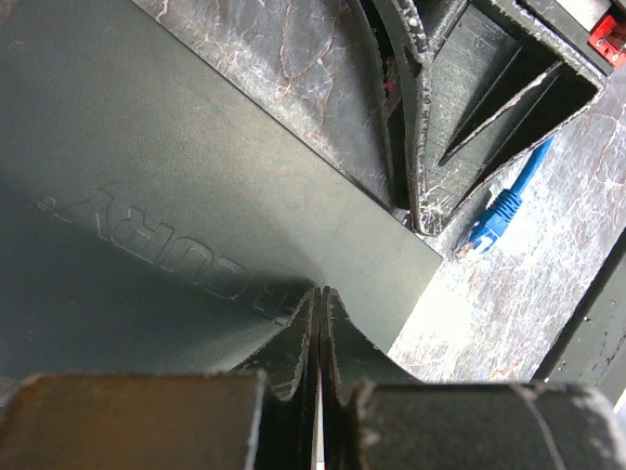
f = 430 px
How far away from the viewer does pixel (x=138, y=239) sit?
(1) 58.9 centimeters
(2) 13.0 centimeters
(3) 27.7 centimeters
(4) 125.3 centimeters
(2)
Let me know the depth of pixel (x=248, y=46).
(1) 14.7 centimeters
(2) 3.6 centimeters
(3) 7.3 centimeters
(1)
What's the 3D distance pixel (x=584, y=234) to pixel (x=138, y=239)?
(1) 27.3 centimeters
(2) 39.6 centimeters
(1)
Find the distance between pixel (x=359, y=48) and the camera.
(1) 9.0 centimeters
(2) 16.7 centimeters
(2)
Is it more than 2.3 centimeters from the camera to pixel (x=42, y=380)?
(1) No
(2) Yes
(2)
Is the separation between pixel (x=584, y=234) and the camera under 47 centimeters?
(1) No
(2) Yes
(2)
